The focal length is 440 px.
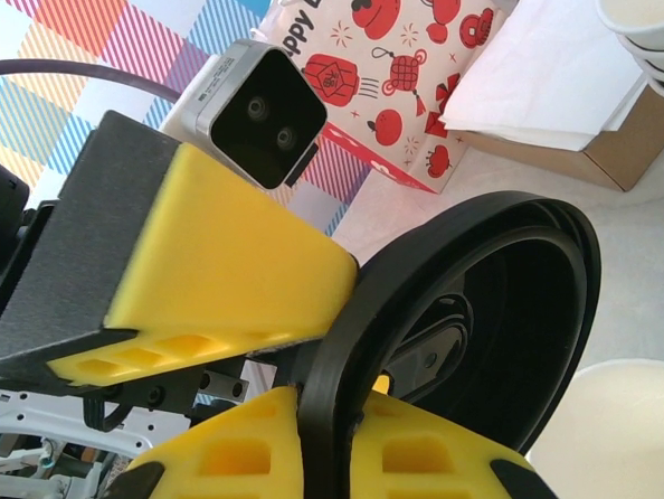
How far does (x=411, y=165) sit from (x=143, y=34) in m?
0.424

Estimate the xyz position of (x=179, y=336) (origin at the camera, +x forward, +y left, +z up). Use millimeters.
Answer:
(73, 26, -15)

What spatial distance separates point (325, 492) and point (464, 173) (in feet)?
1.592

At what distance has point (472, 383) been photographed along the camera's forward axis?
0.134m

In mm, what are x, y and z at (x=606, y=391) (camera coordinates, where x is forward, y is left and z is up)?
(195, -120, -62)

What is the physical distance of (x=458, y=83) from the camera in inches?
19.52

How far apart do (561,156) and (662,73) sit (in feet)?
0.520

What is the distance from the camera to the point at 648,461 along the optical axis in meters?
0.246

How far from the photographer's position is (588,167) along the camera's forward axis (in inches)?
13.04

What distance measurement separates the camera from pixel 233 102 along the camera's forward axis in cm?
15.1

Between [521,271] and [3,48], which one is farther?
[3,48]

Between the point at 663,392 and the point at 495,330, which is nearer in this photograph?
the point at 495,330

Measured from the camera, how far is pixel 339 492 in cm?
7.0

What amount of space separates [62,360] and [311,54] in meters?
0.408

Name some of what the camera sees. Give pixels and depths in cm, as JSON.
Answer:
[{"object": "brown box", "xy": [625, 146], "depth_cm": 31.3}]

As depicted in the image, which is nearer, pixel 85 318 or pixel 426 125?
pixel 85 318

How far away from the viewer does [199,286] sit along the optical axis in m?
0.072

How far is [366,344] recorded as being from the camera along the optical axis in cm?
6.9
